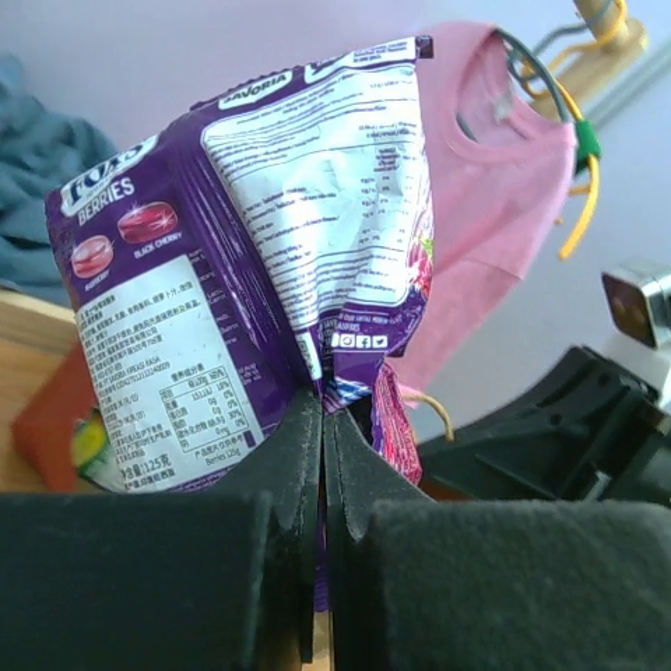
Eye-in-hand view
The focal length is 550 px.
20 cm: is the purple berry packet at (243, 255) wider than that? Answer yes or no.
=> no
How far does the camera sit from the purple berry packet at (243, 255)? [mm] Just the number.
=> 134
